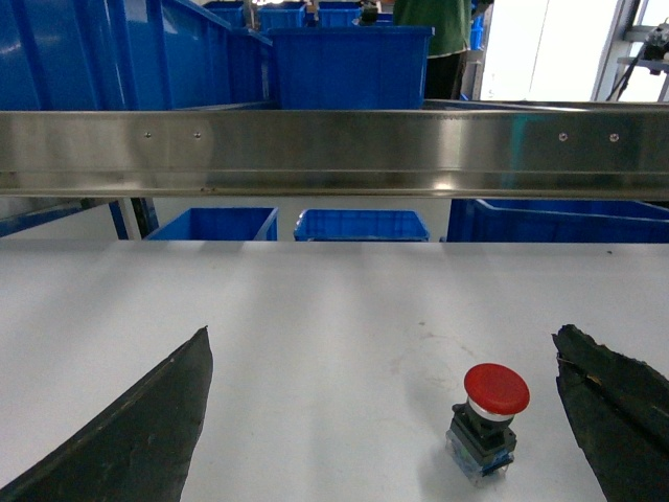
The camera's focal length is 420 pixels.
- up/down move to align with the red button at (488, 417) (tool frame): down 139 millimetres
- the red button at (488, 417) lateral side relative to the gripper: right
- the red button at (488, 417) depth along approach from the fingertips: 94 millimetres
